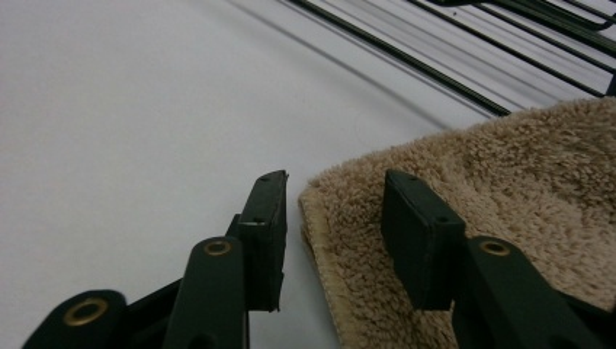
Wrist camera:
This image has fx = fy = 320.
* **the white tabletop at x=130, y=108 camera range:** 14.6 centimeters
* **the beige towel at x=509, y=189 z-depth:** 10.9 centimeters
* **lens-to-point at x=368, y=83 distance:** 16.5 centimeters
